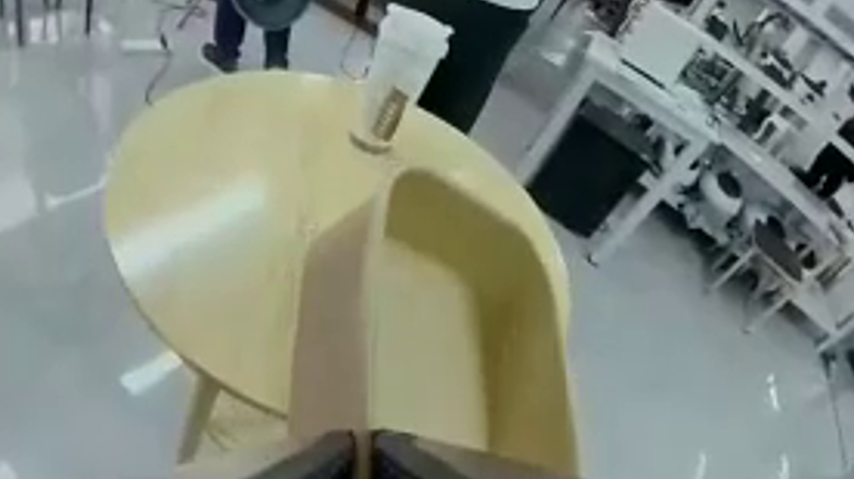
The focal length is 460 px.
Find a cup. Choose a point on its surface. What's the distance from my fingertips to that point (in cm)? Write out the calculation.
Where the fingertips would meet: at (338, 417), depth ≈ 10.7 cm
Cup: at (413, 41), depth ≈ 54.8 cm
Forward = object depth − fingertip depth = 54.8 − 10.7 = 44.1 cm
Right of the fingertips ≈ 6.3 cm
Down from the fingertips ≈ -24.5 cm
Total distance = √(forward² + right² + down²) = √(44.1² + 6.3² + (-24.5)²) = 50.8 cm
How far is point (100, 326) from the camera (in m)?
1.08
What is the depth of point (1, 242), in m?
1.13
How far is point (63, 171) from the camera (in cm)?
138.7
